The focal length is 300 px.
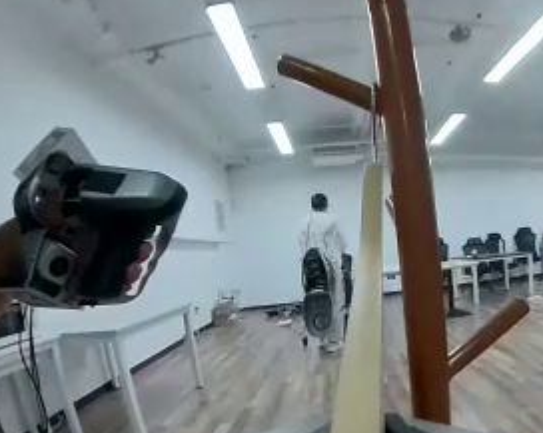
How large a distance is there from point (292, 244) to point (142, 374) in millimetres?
3346

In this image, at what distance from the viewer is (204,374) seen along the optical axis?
278.2cm

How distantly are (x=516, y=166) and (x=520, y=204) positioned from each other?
2.598 ft

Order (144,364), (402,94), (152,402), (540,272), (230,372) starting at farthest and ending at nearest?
(540,272) > (144,364) > (230,372) > (152,402) > (402,94)

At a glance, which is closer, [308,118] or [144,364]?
[144,364]

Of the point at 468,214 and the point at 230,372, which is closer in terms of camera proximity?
the point at 230,372

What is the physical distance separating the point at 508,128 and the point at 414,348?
21.551 feet

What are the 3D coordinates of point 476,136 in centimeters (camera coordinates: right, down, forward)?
(383.4, -172.6, 496.7)

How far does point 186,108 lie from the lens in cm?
450.1

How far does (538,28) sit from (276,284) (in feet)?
17.09

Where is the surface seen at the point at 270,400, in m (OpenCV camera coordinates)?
(-0.072, 1.323, 2.006)

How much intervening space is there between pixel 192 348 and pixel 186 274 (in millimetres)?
1921

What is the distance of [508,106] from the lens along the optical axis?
4.15m

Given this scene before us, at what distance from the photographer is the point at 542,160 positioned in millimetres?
4513

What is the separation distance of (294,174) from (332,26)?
3040mm

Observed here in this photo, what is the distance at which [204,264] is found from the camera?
16.356 ft

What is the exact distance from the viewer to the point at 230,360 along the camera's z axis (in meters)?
3.12

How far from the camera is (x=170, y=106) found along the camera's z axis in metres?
4.41

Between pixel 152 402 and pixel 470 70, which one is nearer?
pixel 152 402

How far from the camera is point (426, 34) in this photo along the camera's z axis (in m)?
3.12

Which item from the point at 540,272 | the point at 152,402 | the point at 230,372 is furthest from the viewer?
the point at 540,272

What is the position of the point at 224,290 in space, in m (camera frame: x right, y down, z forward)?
(-0.872, 1.300, 5.498)

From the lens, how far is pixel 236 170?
6146 mm
